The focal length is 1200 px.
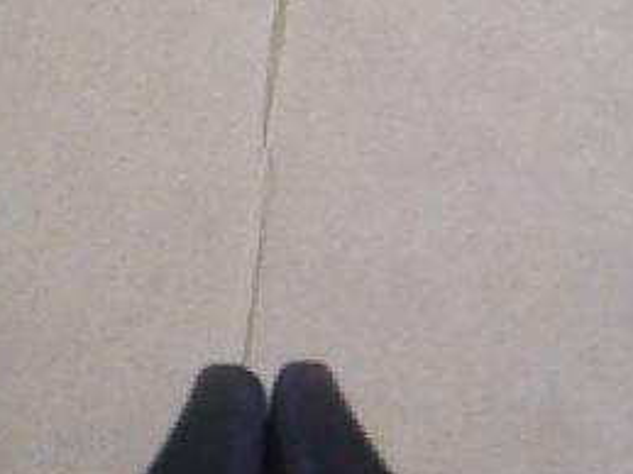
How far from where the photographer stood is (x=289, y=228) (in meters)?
0.255

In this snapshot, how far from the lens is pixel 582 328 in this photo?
246mm

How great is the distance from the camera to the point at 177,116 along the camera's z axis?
0.262 meters

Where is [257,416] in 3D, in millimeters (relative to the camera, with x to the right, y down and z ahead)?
(-5, 15, 106)

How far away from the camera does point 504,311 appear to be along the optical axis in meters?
0.247

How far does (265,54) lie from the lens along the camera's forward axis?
26.7 cm

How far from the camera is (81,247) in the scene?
25.3 cm

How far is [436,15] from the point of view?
272 millimetres

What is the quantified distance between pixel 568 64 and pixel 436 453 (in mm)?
91

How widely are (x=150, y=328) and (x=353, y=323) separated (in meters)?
0.041

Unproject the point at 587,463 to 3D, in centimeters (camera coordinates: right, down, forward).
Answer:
(5.1, 4.2, 23.6)

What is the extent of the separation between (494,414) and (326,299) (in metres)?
0.040

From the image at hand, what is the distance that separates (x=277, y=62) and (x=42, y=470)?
10.0cm

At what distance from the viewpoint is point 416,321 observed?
247mm

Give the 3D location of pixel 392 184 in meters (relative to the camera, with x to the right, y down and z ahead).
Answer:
(0.016, -0.011, 0.258)

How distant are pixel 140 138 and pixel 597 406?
0.355ft

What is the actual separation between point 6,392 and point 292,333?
5.8 centimetres

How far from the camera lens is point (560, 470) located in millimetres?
236
